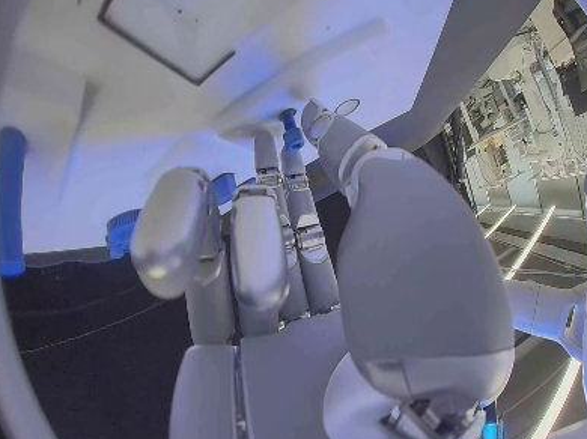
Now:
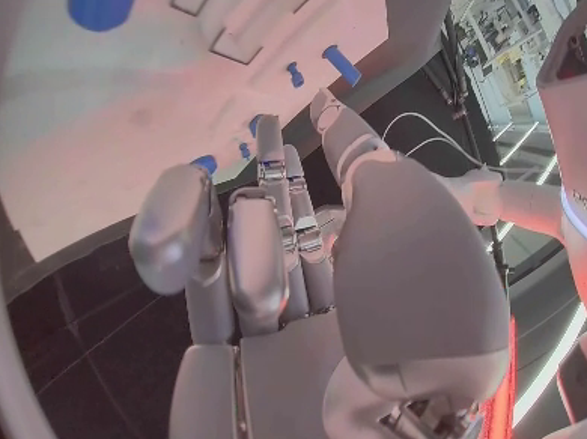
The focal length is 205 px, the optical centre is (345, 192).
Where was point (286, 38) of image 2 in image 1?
[289, 59]
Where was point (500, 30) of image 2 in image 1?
[486, 116]
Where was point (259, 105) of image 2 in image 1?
[229, 161]
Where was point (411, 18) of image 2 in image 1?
[440, 90]
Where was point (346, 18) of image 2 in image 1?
[383, 63]
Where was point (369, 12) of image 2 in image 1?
[410, 66]
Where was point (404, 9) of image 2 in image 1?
[440, 76]
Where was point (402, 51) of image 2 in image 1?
[414, 127]
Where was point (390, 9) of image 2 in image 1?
[430, 71]
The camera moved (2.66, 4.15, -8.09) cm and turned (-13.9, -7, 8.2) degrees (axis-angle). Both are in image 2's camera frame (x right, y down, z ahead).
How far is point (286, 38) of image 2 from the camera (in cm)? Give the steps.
In image 1: (289, 59)
Lens distortion: too large to triangulate
Depth ≈ 16.0 cm
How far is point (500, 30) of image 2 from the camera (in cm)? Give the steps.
In image 1: (486, 116)
Lens distortion: too large to triangulate
Depth ≈ 249.7 cm
